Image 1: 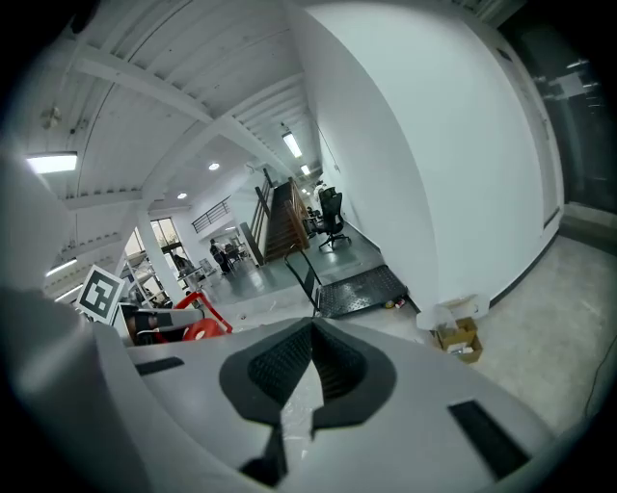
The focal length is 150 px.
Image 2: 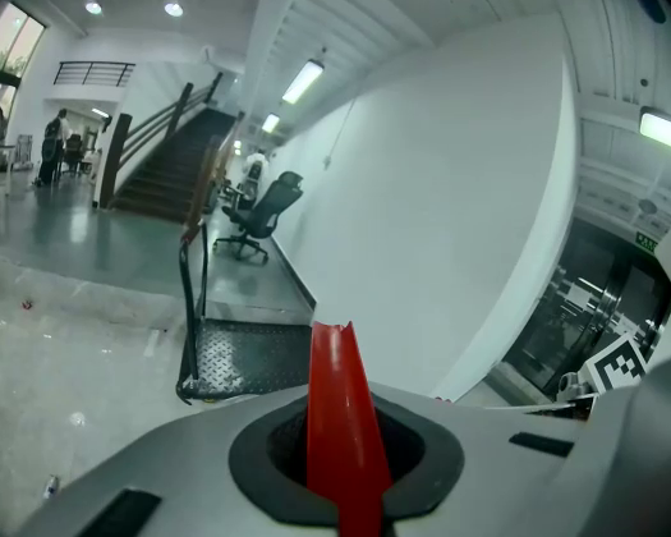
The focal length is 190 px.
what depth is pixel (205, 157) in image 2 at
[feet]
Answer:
~7.4 ft.
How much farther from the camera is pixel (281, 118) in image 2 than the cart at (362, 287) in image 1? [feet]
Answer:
8.3 ft.
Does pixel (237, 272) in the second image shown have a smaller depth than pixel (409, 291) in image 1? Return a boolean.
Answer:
False
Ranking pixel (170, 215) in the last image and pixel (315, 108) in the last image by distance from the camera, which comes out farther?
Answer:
Pixel (315, 108) in the last image.
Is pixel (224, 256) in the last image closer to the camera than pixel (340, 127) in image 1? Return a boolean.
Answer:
False
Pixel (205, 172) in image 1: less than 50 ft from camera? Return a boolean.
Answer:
True
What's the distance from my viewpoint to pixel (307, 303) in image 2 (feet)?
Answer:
~5.8 ft.
